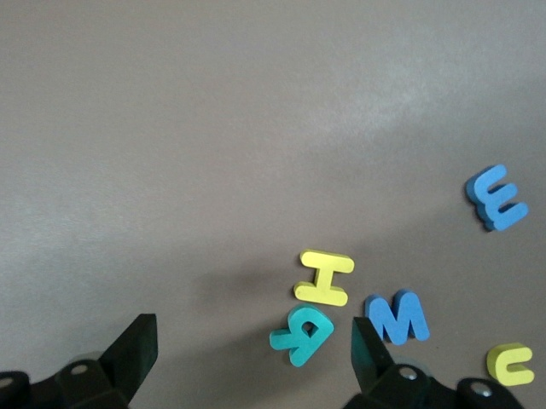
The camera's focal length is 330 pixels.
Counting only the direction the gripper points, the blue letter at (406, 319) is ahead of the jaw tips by 3.5 cm.
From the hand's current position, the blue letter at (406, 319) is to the right.
